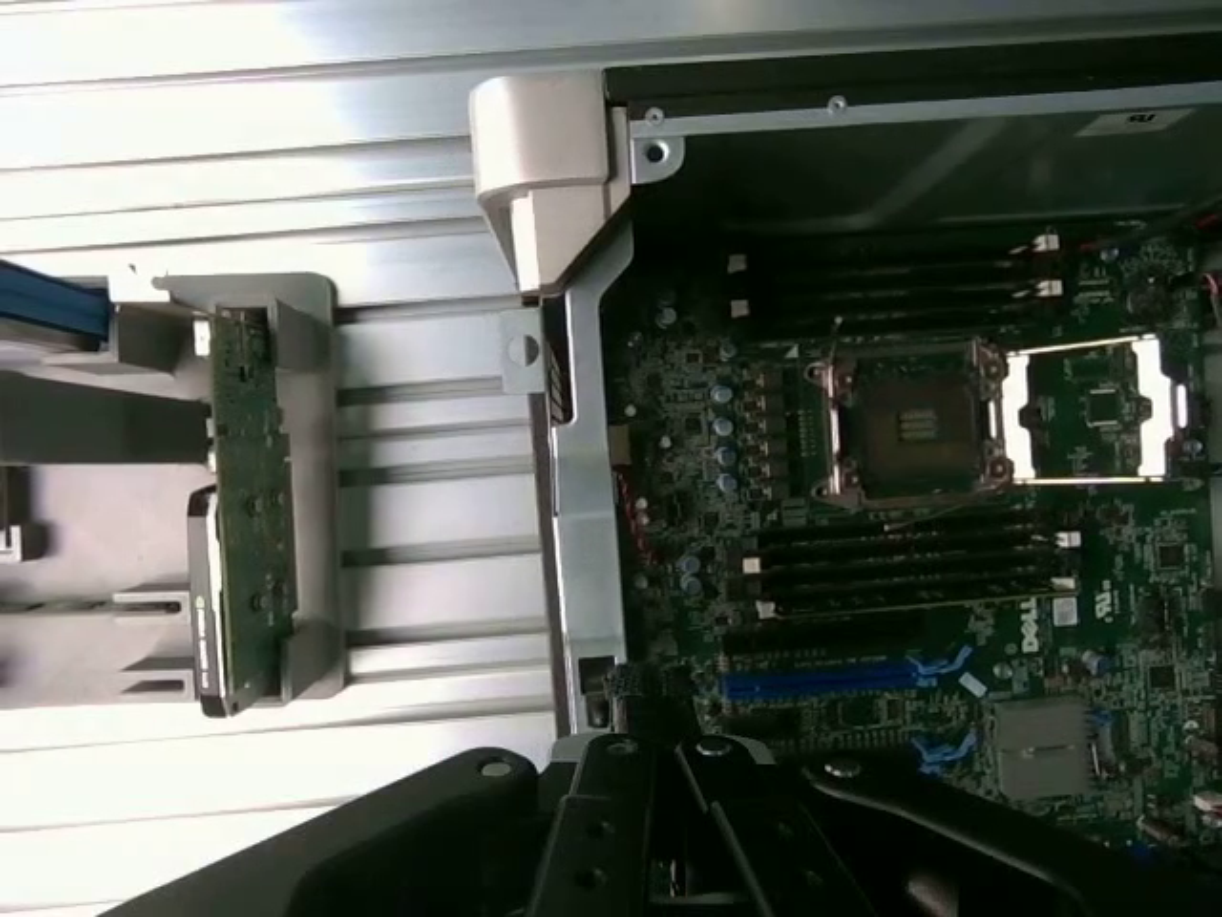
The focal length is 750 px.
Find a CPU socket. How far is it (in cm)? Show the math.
Pixel: (913, 411)
Endpoints: (828, 433), (999, 419)
Size in the image = sqrt((999 - 828)^2 + (433 - 419)^2) = 172 px
True size: about 8.2 cm
Distance = focal length * true size / size in the image = 750 * 8.2 / 172 = 35.8 cm
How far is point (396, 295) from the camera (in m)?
0.368
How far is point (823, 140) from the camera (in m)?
0.217
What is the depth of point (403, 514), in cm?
37.0
